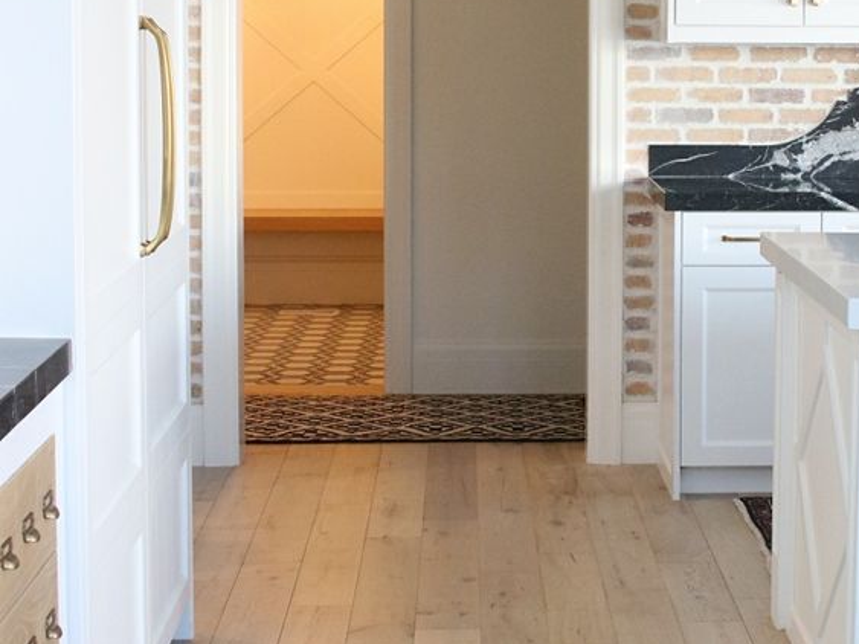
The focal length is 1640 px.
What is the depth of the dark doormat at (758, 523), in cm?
463.1
